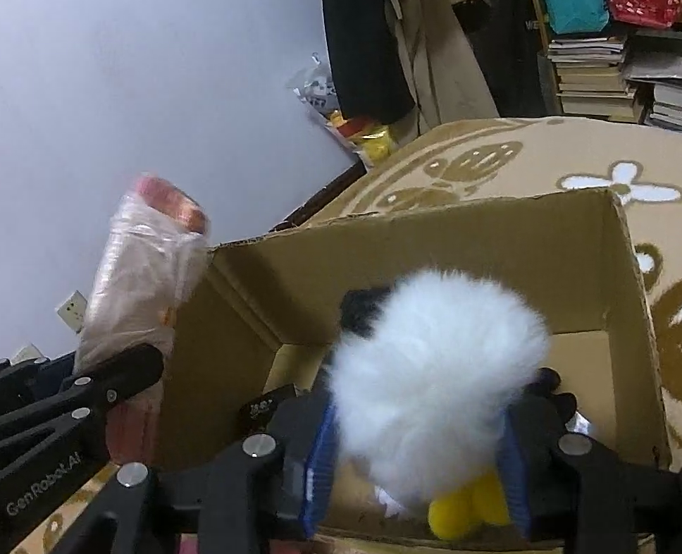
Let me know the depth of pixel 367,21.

88.2 cm

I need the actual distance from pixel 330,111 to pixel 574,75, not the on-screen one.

62.8 cm

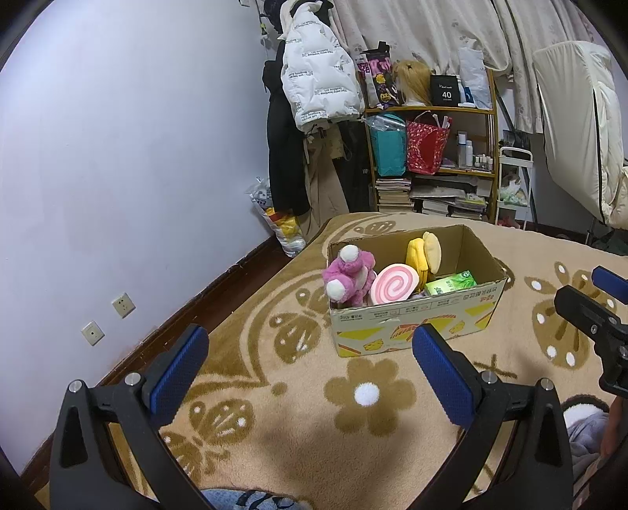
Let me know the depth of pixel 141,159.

76.2 cm

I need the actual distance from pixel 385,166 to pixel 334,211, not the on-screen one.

36.8 cm

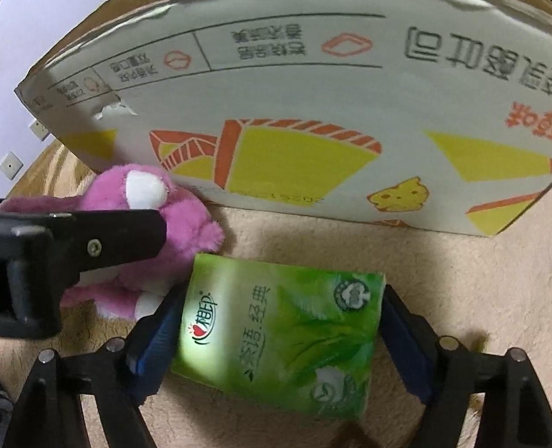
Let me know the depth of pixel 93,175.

18.6 cm

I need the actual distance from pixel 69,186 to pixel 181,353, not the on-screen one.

20.5 cm

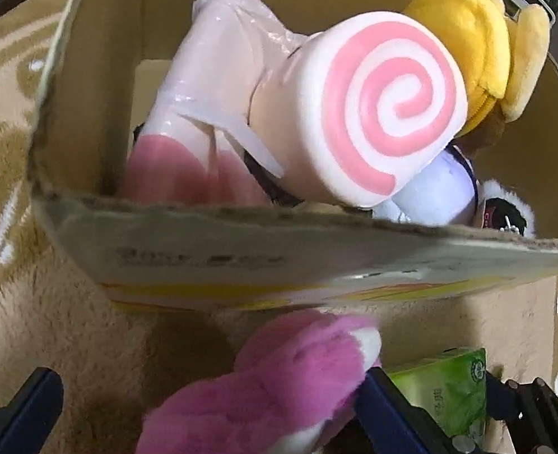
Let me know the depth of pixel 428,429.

7.1 cm

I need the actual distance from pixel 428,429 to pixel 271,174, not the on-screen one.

8.3 cm

